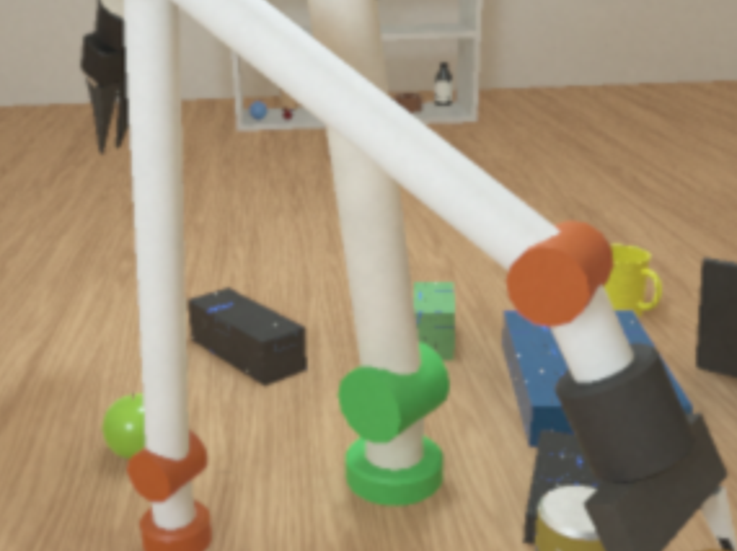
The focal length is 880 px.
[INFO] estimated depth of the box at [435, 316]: 1235 millimetres
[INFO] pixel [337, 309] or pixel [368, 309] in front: Pixel [368, 309]
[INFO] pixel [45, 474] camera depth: 1001 millimetres
